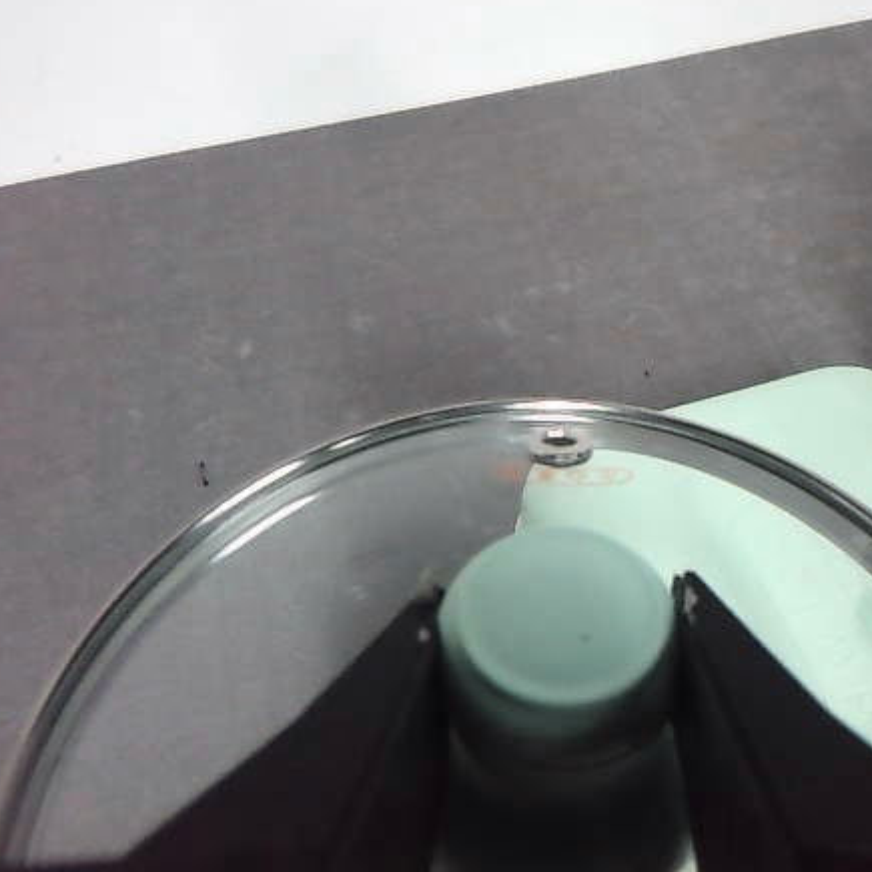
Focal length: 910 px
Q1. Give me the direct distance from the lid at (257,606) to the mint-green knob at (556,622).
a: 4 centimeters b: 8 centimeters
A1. b: 8 centimeters

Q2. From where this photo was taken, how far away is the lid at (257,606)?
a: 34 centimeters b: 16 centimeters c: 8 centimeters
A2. b: 16 centimeters

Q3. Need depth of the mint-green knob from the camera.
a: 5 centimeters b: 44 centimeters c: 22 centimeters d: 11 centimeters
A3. d: 11 centimeters

